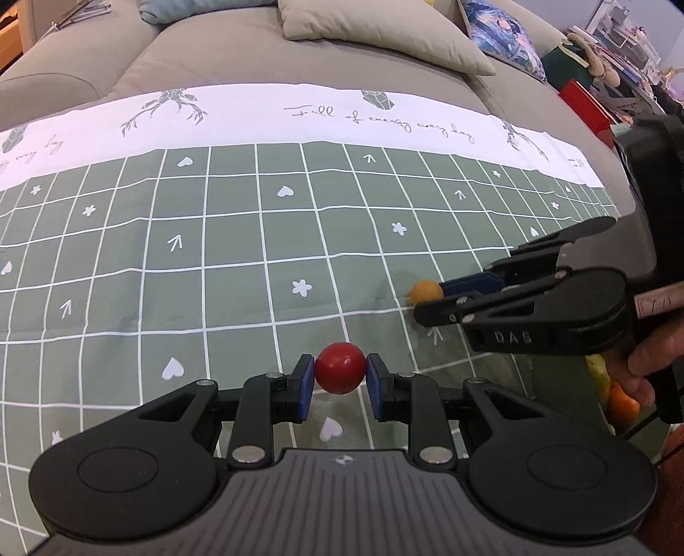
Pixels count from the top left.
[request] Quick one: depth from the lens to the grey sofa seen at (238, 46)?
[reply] Roughly 41.7 centimeters
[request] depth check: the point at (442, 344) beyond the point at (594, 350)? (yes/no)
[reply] Yes
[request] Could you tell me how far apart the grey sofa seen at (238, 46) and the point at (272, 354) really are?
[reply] Roughly 52.6 centimeters
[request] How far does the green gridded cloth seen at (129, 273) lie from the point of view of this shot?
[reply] Roughly 20.0 centimeters
